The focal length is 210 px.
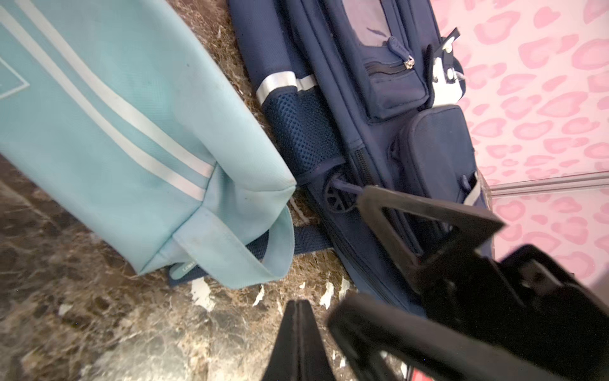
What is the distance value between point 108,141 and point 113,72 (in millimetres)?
35

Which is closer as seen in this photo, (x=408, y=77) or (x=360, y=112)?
(x=360, y=112)

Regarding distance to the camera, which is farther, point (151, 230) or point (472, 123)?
point (472, 123)

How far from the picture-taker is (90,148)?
10.9cm

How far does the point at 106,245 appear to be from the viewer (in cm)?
12.3

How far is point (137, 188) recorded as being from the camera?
0.116m

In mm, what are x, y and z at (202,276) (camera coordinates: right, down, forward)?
(-65, 56, 149)

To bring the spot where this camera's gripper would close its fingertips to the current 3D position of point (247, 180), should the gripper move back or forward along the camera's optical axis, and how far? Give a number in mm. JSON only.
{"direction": "forward", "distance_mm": 26}

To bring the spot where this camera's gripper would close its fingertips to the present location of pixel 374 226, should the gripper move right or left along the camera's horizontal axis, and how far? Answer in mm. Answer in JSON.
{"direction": "right", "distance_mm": 53}

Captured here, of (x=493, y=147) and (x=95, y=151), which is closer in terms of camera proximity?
(x=95, y=151)

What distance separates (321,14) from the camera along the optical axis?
17.2cm

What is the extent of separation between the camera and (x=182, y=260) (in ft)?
0.391

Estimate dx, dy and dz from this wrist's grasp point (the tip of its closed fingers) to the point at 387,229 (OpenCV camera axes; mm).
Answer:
(61, -27, 47)

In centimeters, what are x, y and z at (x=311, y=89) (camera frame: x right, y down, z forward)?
(1.4, -8.4, 18.9)

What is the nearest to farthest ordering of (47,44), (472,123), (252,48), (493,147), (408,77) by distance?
(47,44)
(252,48)
(408,77)
(472,123)
(493,147)

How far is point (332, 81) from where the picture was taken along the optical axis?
0.562 feet

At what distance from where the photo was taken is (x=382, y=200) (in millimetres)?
135

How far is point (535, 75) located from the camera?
0.466 meters

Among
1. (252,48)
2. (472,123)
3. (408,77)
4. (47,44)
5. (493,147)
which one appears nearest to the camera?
(47,44)

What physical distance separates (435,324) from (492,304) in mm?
94

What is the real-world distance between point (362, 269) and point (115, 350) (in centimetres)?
17.7

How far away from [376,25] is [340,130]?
12.5 cm

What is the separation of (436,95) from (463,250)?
0.710 feet

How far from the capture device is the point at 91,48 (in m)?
0.110

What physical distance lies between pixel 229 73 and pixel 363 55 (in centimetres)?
11.5

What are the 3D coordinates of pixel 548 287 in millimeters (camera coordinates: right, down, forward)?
(124, 44, 105)

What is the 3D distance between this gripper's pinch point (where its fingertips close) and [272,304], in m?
0.099
